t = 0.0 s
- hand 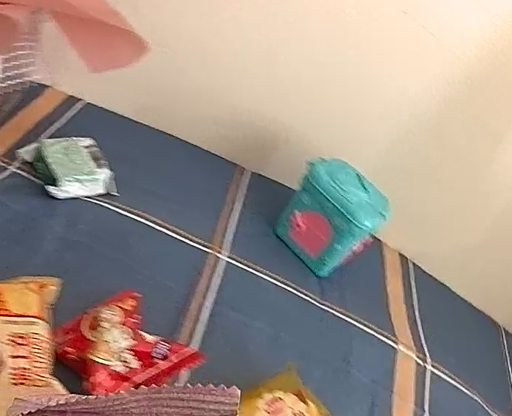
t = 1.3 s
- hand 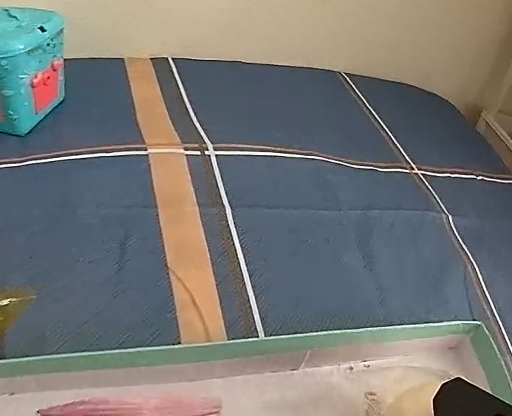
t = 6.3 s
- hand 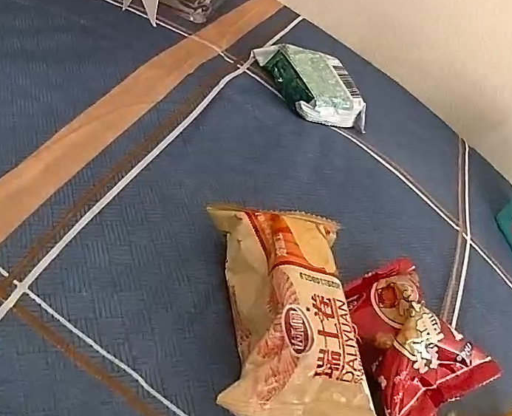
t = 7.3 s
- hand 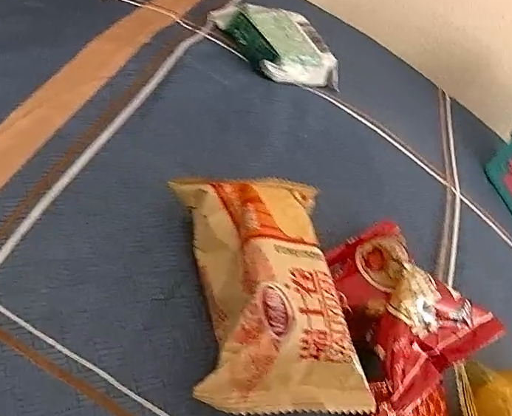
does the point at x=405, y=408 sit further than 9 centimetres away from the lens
yes
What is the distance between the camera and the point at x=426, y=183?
about 29.4 centimetres
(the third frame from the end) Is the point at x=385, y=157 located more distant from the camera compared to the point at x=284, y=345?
yes
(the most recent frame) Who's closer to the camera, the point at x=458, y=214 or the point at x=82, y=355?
the point at x=82, y=355
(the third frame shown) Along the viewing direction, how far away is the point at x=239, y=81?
about 29.9 centimetres
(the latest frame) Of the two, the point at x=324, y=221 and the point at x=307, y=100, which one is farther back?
the point at x=307, y=100
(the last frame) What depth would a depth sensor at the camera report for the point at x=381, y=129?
about 30.5 centimetres
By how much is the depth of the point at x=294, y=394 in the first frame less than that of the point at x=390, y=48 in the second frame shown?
25.7 centimetres
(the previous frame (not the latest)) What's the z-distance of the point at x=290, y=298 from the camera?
about 16.5 centimetres
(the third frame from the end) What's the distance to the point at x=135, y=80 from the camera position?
about 40.2 centimetres
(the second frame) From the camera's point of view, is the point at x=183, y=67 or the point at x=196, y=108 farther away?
the point at x=183, y=67
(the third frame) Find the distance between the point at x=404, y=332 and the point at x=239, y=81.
about 19.1 centimetres
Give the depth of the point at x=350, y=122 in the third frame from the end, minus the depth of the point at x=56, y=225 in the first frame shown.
11.0 centimetres
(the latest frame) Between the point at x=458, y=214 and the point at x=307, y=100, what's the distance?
about 12.5 centimetres
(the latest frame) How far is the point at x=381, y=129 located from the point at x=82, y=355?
about 24.5 centimetres
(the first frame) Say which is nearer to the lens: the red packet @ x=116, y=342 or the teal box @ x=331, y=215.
the red packet
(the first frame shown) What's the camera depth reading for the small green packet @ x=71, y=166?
about 35.6 centimetres
